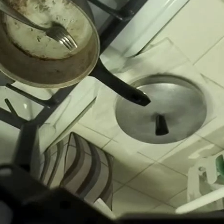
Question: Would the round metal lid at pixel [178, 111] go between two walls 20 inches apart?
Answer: Yes.

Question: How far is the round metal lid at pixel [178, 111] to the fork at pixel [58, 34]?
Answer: Approximately 10 inches.

